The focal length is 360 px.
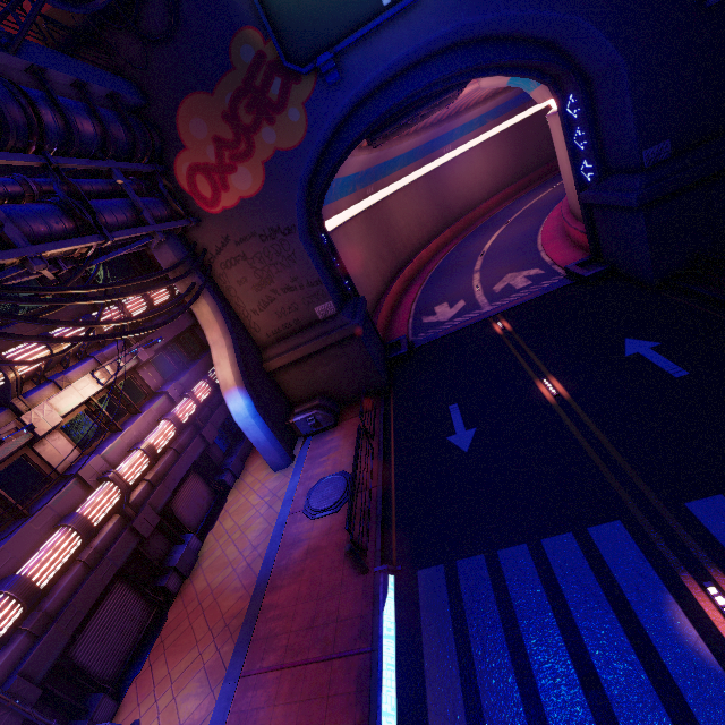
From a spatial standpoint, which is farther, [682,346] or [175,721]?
[682,346]

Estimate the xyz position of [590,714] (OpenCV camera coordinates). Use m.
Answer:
(3.77, 5.81, 5.99)

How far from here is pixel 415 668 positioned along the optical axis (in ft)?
25.2

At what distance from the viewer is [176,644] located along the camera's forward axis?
10.9 m

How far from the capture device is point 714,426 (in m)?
9.13

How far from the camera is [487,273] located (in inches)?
1054

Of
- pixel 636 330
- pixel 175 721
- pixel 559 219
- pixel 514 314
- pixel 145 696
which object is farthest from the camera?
pixel 559 219

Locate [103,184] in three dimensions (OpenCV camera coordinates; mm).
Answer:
(-8993, -6198, 12594)

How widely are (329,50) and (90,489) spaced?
53.8ft

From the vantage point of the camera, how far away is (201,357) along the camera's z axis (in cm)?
1903

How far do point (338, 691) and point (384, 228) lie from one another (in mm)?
32317

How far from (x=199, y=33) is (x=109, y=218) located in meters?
7.75

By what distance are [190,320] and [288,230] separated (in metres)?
7.64

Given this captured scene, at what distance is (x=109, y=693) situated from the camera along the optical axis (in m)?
10.1

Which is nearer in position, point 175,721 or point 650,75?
point 175,721

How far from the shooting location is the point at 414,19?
12.4m

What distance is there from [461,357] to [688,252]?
32.3 ft

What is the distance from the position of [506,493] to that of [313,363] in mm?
10749

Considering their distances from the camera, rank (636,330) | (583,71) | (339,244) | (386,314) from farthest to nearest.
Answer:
(386,314) → (339,244) → (583,71) → (636,330)

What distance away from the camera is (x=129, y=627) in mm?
11484

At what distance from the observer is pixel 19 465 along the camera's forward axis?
10.6m

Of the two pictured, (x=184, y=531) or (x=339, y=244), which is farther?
(x=339, y=244)

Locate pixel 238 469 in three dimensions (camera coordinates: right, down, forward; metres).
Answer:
(-6.11, 5.27, 17.86)
